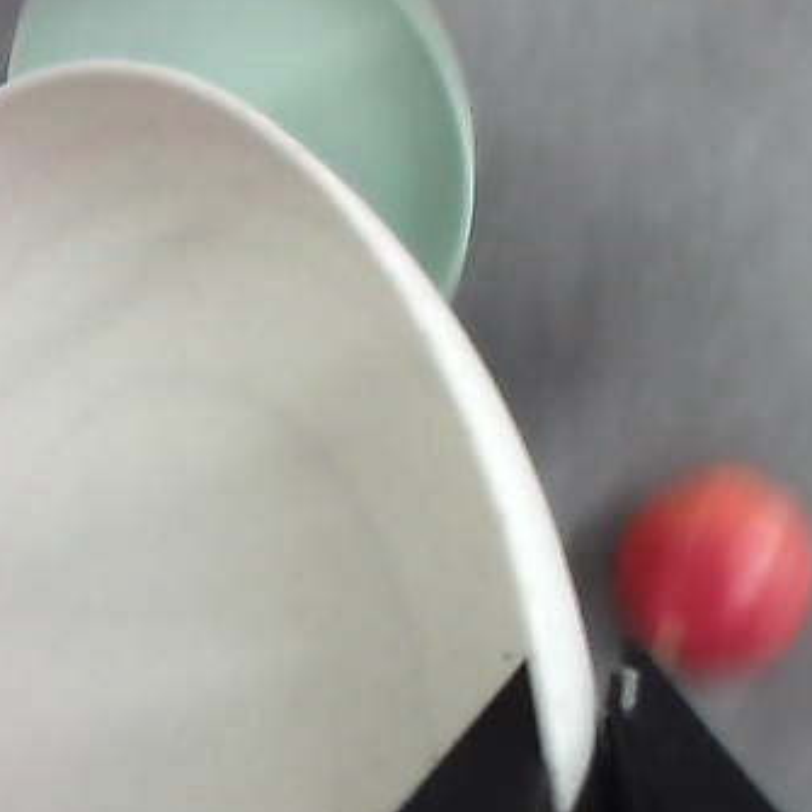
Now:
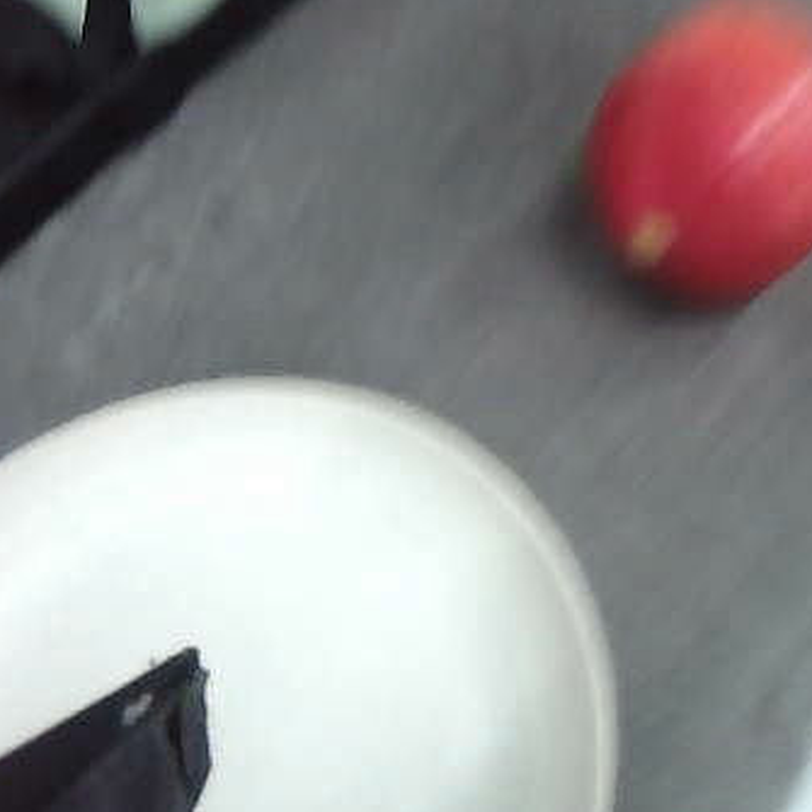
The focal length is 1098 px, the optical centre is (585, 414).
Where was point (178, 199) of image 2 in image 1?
hidden
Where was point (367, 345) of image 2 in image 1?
hidden
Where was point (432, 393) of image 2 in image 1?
hidden
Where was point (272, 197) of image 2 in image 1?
hidden
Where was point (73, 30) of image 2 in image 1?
hidden
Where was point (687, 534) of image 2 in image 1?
out of view
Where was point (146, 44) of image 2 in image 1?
hidden
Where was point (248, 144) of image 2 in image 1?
hidden
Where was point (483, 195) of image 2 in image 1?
hidden
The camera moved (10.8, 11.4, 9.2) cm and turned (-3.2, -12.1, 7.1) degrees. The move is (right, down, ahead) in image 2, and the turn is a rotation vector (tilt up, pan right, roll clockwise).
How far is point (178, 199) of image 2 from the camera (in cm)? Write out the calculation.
Match in image 1: hidden, so can't triangulate
Depth by eye ≈ 37.5 cm
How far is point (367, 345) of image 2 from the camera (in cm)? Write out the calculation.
Match in image 1: hidden, so can't triangulate
Depth by eye ≈ 35.0 cm
